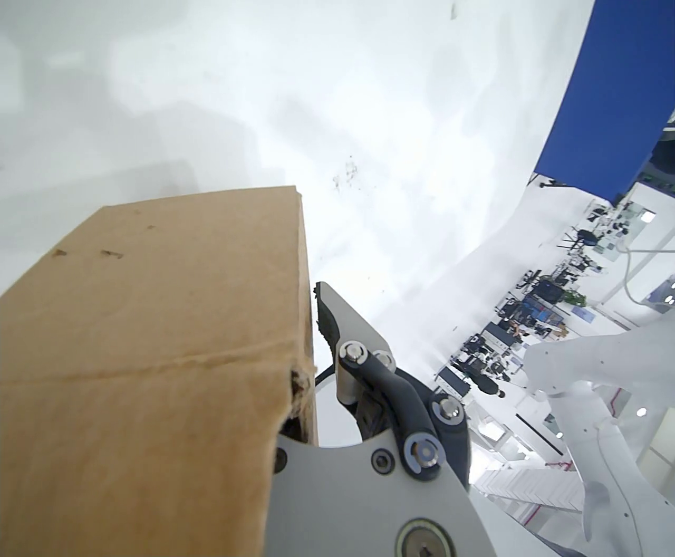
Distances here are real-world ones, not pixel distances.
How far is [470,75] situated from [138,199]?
0.897 ft

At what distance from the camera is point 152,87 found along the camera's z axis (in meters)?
0.102

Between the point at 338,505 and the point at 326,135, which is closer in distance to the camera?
the point at 338,505

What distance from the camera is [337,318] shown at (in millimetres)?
108

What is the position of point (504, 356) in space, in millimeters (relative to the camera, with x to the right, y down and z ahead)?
(4189, 1686, 5840)

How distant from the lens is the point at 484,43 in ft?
0.635

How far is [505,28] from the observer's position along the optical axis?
19.7 centimetres

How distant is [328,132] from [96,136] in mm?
124

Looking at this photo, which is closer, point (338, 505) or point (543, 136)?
point (338, 505)

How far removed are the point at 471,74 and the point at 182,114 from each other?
0.781 feet

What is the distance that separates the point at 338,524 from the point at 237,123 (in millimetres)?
164

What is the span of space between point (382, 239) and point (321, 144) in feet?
0.441

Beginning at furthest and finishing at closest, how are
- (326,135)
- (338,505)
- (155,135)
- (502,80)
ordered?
(502,80), (326,135), (155,135), (338,505)

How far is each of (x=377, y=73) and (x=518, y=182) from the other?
39.4 centimetres

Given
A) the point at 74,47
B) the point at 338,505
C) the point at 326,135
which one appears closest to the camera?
the point at 338,505

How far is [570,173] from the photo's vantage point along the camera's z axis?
0.700 metres

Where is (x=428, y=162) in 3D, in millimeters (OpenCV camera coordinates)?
(98, -121, 245)

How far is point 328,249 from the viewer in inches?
9.16

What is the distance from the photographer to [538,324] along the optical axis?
5.513m

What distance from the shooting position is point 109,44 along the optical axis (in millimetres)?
85

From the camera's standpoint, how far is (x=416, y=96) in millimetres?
189

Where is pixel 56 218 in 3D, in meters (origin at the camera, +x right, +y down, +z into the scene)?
(-0.124, -0.030, 0.106)

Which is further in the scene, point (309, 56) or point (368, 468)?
point (309, 56)
